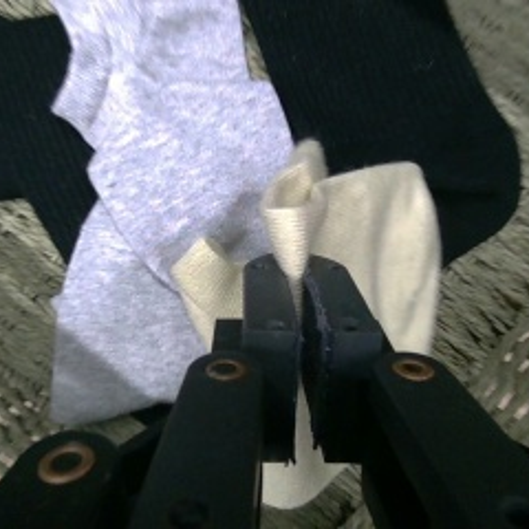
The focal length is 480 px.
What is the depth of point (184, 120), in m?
0.173
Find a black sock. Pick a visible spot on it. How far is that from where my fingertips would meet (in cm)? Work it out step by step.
Where the fingertips would meet: pixel (286, 292), depth ≈ 11.2 cm
Black sock: pixel (380, 91), depth ≈ 18.1 cm
Forward = object depth - fingertip depth = 18.1 - 11.2 = 6.9 cm
Right of the fingertips ≈ 4.1 cm
Down from the fingertips ≈ -7.2 cm
Total distance = √(forward² + right² + down²) = √(6.9² + 4.1² + (-7.2)²) = 10.8 cm
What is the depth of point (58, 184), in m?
0.182
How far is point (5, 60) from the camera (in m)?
0.179
